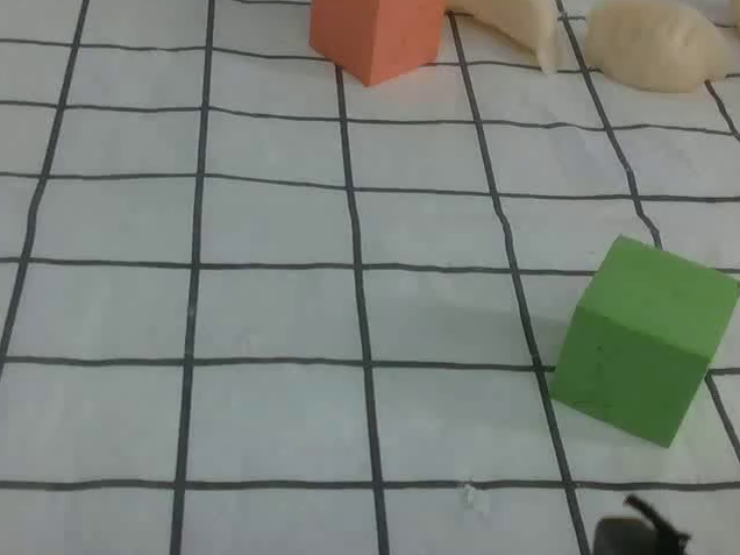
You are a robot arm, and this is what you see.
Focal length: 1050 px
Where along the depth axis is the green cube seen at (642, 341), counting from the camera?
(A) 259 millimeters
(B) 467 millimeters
A
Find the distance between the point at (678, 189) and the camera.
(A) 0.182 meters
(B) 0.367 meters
B
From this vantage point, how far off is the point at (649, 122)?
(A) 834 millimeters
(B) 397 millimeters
B
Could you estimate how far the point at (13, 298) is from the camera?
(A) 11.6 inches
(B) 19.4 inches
A
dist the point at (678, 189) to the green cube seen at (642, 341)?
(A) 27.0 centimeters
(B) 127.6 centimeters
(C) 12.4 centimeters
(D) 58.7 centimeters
C
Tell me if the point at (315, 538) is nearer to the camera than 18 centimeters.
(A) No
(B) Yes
A
